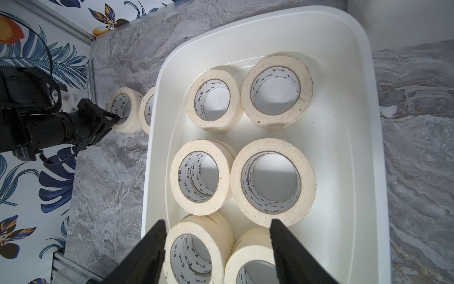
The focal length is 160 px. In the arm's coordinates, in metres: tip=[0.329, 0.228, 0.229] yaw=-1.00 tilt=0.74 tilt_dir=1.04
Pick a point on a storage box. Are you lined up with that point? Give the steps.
Storage box: at (368, 73)
Going straight down, the gripper lands at: (265, 189)
Error right in the image ≈ 0.129 m
Error up in the image ≈ 0.133 m
Image right, in the arm's axes = (cos(yaw), sin(yaw)) = (cos(-1.00), sin(-1.00)) = (0.540, -0.841)
Image up, in the arm's axes = (-sin(yaw), cos(yaw)) = (0.841, 0.540)
Move = error right × image right + error up × image up = 0.129 × (0.540, -0.841) + 0.133 × (0.841, 0.540) = (0.182, -0.037) m
New position = tip + move = (0.329, 0.228) + (0.182, -0.037) = (0.511, 0.191) m
Length of the move = √(0.182² + (-0.037)²) = 0.186 m
Lined up (within 0.02 m)? 0.186 ≥ 0.02, so no
